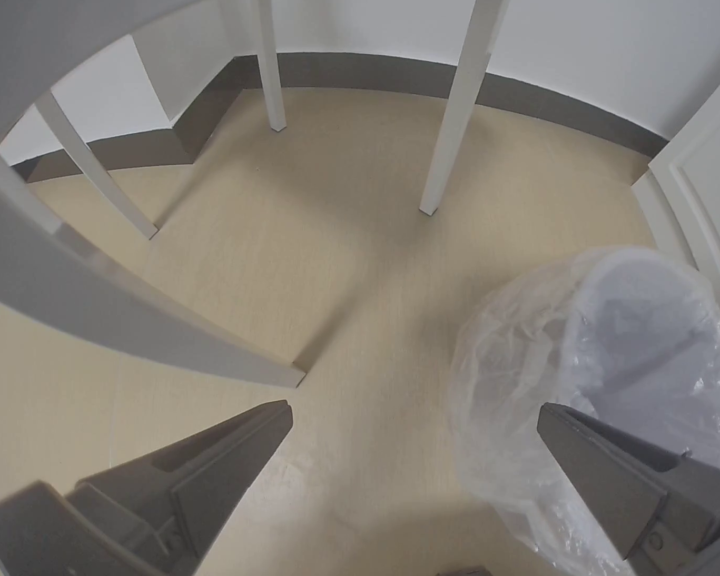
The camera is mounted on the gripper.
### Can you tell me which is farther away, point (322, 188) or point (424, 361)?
point (322, 188)

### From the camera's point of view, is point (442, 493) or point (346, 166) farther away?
point (346, 166)

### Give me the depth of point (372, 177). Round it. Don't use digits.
forty-seven centimetres

